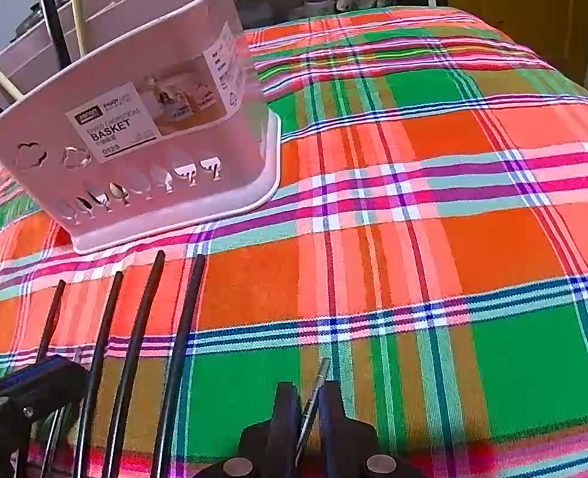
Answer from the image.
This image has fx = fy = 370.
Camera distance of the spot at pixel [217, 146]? 17.0 cm
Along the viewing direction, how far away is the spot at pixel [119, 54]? 12.5 cm
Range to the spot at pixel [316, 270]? 15.5 cm
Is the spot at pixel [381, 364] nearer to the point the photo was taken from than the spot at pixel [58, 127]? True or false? true
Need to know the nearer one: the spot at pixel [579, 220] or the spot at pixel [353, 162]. the spot at pixel [579, 220]
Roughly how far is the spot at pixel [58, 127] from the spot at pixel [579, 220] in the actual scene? 24.6 cm
